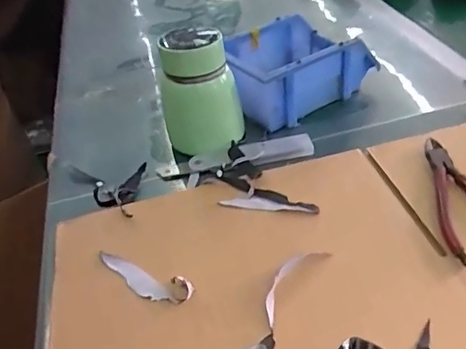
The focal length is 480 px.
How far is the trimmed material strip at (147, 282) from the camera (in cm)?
37.1
